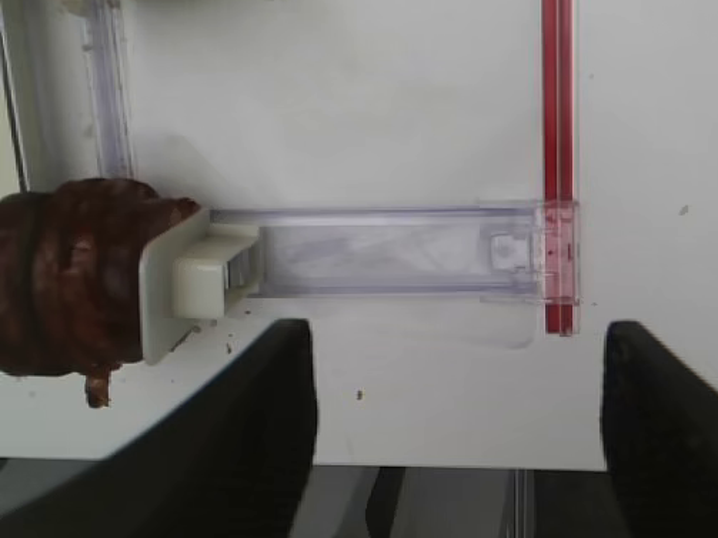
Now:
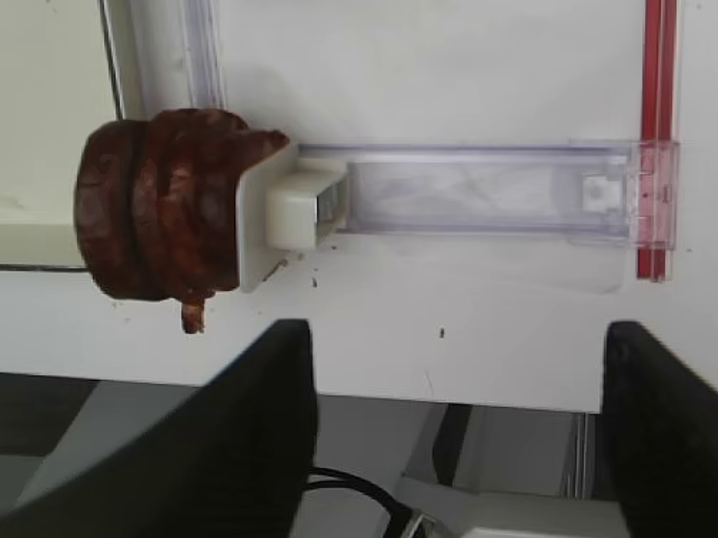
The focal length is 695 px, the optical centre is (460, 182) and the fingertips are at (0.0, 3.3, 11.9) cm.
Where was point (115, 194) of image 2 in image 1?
[13, 269]
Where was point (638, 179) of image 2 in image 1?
[544, 237]
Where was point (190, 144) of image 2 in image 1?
[94, 216]
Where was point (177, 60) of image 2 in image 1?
[86, 128]
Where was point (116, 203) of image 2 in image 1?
[14, 278]
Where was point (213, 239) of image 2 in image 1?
[116, 311]
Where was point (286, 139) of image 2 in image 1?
[196, 206]
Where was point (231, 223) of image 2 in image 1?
[135, 294]
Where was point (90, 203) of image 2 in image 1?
out of view
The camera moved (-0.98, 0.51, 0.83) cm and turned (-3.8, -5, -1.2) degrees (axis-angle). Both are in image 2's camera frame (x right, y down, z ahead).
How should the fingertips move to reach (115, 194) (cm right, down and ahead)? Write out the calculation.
Same point in image 1: (13, 269)
Lens distortion: small, but the point shifts too little to triangulate reliably
Estimated depth ≈ 20.6 cm
Right of the camera = (x - centre x) × depth / focal length = (115 - 460) × 20.6 / 695 = -10.2 cm
Down from the camera = (y - centre y) × depth / focal length = (194 - 182) × 20.6 / 695 = 0.4 cm
From the fingertips = (right, down, depth) - fingertips = (-10.2, 0.4, 20.6) - (0.0, 3.3, 11.9) = (-10.2, -2.9, 8.7) cm
Is that point where the fingertips would close? no
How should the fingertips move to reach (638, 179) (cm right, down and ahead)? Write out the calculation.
Same point in image 1: (544, 237)
Lens distortion: small
With the camera's turn undone = (544, 237) rotated by (3.8, 5, 1.2) degrees = (605, 194)
Shift in x = 605 - 638 = -33 px
Pixels from centre = 605 - 460 = 145 px
Depth = (focal length × move right - pixels from centre × move ahead) / shift = (695 × (-0.98) - 145 × 0.83) / (-33) = (-681.1 - 120.35) / (-33) = -801.45 / (-33) = 24.3 cm
Right of the camera = (x - centre x) × depth / focal length = (638 - 460) × 24.3 / 695 = 6.2 cm
Down from the camera = (y - centre y) × depth / focal length = (179 - 182) × 24.3 / 695 = -0.1 cm
From the fingertips = (right, down, depth) - fingertips = (6.2, -0.1, 24.3) - (0.0, 3.3, 11.9) = (6.2, -3.4, 12.4) cm
Is that point where the fingertips would close? no
